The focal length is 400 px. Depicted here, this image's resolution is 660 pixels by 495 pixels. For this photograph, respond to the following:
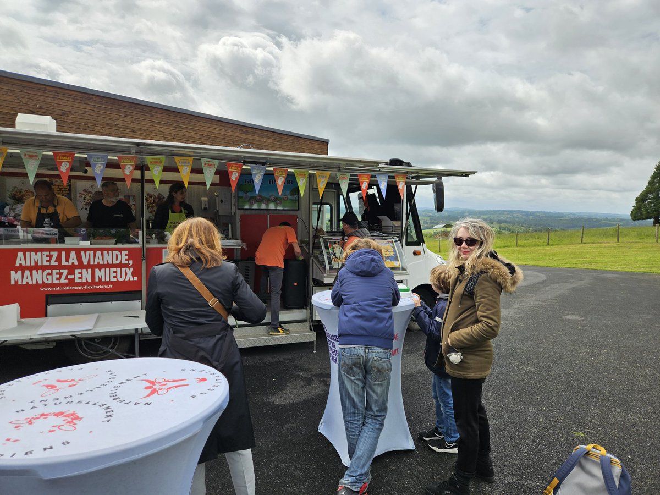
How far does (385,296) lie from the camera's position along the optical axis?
265 centimetres

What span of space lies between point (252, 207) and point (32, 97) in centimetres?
831

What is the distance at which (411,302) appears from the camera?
303cm

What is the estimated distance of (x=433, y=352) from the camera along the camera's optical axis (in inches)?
116

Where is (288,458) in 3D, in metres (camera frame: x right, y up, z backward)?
(-0.32, -1.63, -3.05)

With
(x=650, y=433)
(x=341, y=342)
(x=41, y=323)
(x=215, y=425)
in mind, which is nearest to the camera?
(x=215, y=425)

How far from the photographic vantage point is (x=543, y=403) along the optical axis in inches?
161

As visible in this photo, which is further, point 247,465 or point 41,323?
point 41,323

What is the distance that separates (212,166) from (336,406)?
329 cm

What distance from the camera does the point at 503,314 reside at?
28.0 feet

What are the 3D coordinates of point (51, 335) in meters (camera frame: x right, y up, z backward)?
(-2.80, -0.89, -3.98)

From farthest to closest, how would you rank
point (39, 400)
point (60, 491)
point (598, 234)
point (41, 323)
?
point (598, 234)
point (41, 323)
point (39, 400)
point (60, 491)

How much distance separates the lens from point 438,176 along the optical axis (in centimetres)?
629

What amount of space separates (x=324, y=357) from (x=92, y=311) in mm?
3007

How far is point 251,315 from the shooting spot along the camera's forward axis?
2.39 m

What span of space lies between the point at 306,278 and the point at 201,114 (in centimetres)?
964

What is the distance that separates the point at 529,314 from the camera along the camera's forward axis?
848 cm

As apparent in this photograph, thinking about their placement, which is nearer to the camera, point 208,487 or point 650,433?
point 208,487

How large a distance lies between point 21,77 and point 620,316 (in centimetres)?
1535

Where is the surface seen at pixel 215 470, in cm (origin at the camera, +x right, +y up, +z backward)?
(-84, -164, -292)

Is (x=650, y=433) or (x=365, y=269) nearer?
(x=365, y=269)

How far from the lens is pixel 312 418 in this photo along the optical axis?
3.72m

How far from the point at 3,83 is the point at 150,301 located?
458 inches
